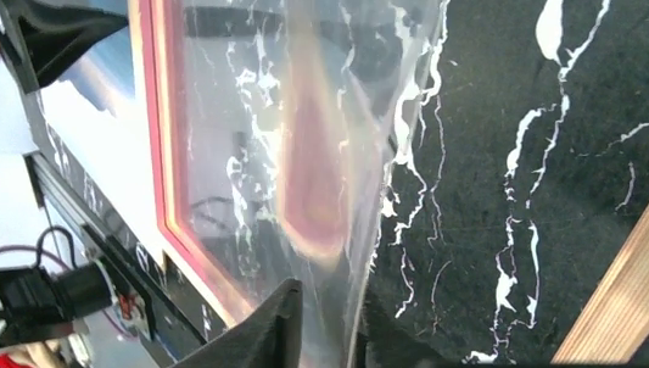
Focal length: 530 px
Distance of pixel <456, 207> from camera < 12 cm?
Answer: No
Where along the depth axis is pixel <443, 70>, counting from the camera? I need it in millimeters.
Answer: Close to 196 mm.
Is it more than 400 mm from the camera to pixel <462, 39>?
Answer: No
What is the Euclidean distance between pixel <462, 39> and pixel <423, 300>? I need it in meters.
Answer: It comes to 0.117 m.
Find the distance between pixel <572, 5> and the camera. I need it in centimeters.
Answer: About 15.5 cm from the camera.
